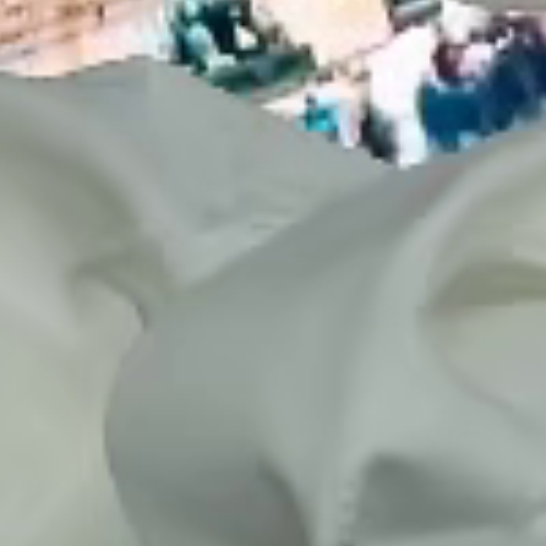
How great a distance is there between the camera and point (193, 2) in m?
0.335

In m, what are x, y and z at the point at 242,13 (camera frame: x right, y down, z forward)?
(-0.007, -0.064, 0.332)

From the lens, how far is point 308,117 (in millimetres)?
330

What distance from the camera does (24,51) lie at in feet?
1.130

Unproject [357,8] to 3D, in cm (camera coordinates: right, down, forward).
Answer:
(2.1, -6.4, 32.7)

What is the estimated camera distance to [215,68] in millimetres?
335

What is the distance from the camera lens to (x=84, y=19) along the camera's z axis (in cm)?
34.1

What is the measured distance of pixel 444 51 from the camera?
324 millimetres

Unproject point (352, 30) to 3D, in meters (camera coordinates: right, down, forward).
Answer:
(0.019, -0.059, 0.328)

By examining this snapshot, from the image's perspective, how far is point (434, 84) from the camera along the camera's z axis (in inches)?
12.77

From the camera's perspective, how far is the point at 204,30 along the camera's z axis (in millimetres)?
335

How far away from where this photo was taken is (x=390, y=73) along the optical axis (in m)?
0.326
